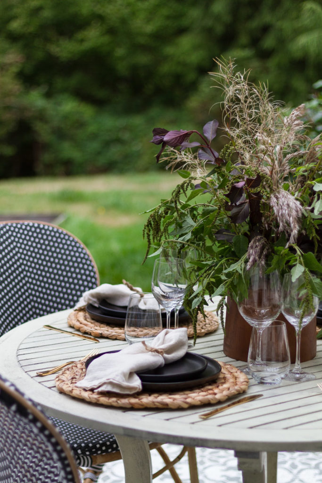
[request] Determine the length of the black stacked plate at <177, 373>. Answer in feet. Round it.
[reply] It measures roughly 1 ft.
